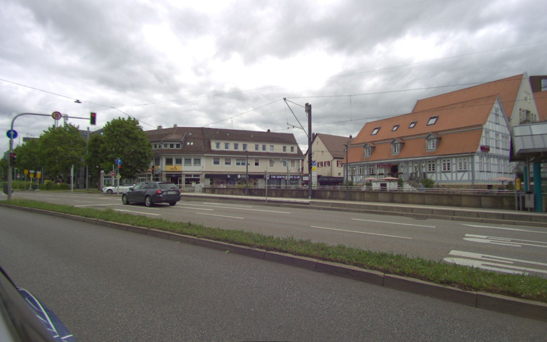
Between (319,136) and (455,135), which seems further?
(319,136)

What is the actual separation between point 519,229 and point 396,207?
719 cm

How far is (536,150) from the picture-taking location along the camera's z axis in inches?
526

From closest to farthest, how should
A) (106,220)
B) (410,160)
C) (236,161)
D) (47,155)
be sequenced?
(106,220) → (410,160) → (236,161) → (47,155)

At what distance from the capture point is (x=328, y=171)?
64.4 m

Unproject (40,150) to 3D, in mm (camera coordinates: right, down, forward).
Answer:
(-52165, -4218, 64868)

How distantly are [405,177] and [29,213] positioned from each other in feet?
119

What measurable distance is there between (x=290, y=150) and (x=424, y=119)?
85.3 ft

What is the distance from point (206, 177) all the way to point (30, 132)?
32.9 metres

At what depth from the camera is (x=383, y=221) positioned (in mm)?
11510

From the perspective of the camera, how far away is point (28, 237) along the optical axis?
7.75 m

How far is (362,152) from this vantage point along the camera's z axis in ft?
141

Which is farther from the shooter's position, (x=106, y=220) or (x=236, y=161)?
(x=236, y=161)

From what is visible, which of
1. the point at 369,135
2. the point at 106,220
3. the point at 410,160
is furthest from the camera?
the point at 369,135

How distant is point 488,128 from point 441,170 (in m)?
6.45

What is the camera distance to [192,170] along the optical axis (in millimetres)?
51687

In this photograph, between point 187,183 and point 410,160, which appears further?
point 187,183

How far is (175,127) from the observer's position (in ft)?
193

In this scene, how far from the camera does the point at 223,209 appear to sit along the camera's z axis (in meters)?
16.3

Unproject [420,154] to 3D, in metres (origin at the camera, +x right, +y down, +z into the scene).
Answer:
(18.30, -1.88, 34.32)

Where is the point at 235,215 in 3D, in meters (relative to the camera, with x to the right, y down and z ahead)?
(-1.57, 2.04, 13.28)

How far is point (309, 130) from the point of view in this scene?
2269cm

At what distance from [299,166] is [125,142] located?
31.9m
